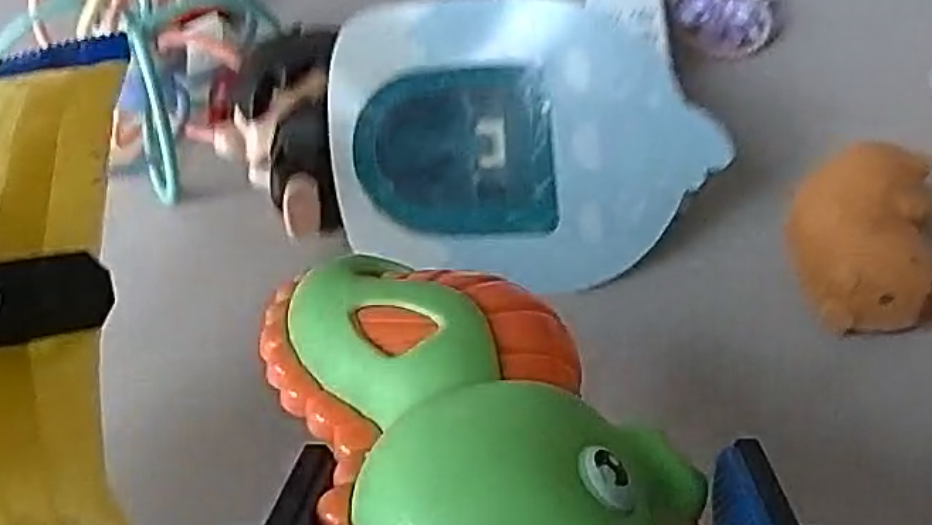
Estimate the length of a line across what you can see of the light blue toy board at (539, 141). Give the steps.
Real size ~ 10.3 cm
Edges: (333, 157), (722, 128)
Apparent size = sqrt((722 - 333)**2 + (157 - 128)**2) = 390 px
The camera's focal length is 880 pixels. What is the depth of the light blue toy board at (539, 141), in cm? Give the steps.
Depth = focal length * real size / apparent size = 880 * 10.3 / 390 = 23.2 cm
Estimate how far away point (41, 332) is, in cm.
16.2
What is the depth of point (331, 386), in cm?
11.8
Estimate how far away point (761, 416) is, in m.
0.184
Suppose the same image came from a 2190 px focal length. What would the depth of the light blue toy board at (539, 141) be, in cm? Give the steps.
Depth = focal length * real size / apparent size = 2190 * 10.3 / 390 = 57.8 cm
